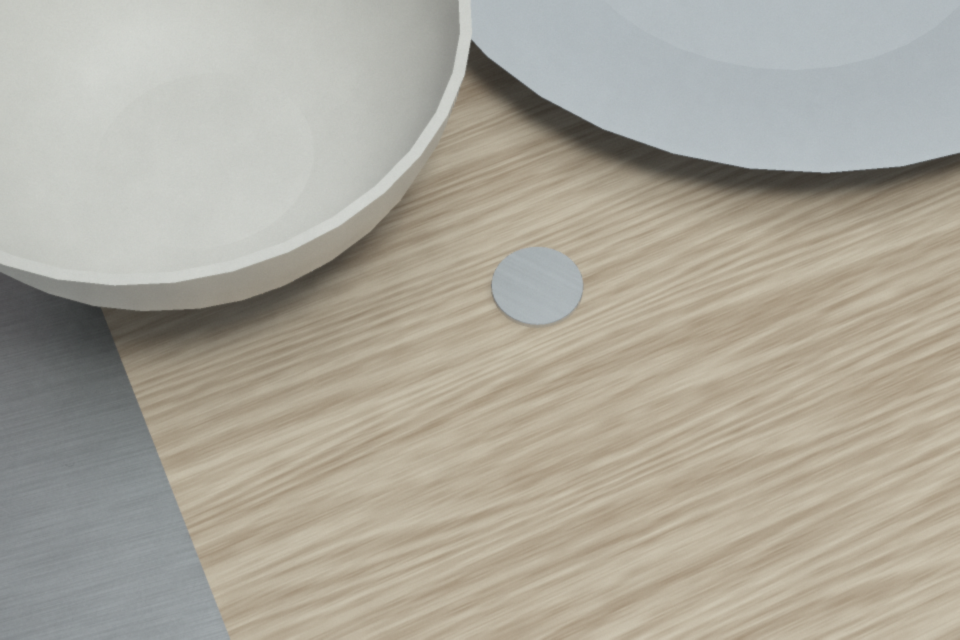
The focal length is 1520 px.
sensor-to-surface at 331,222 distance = 0.355 metres
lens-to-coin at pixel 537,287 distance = 0.413 metres
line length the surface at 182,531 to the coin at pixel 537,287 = 0.114 metres
